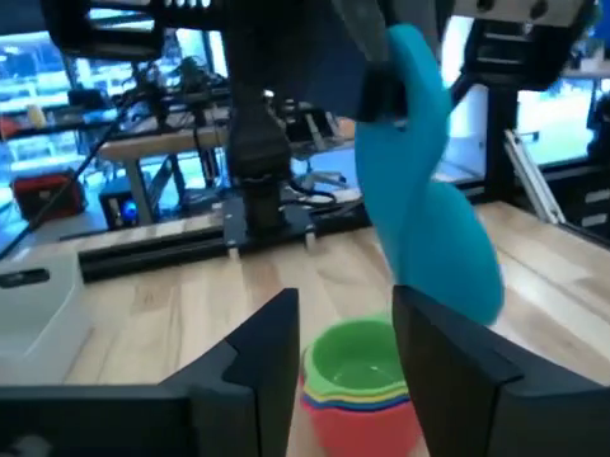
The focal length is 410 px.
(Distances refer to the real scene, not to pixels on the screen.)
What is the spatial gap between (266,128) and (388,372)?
0.35 metres

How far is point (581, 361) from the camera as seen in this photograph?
1.025 ft

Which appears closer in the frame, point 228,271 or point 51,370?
point 51,370

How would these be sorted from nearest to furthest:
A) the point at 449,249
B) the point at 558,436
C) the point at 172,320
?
1. the point at 558,436
2. the point at 449,249
3. the point at 172,320

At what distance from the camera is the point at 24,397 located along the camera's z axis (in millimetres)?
35

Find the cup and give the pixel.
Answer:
(431, 229)

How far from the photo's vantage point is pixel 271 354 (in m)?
0.07

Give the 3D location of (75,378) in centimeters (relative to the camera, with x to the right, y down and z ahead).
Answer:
(-20.5, 13.4, 36.4)

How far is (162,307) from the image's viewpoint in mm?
461

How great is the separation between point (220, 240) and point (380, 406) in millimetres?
394

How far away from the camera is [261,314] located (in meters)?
0.09

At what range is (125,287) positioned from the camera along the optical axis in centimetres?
51.5

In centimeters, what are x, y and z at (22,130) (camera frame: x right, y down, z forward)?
(-232.8, -81.1, 338.2)

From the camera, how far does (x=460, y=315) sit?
0.08m

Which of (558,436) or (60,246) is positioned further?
(60,246)

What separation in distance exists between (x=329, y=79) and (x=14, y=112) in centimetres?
423.5

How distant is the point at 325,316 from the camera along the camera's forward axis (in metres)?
0.41

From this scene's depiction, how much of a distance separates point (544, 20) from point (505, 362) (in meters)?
0.13
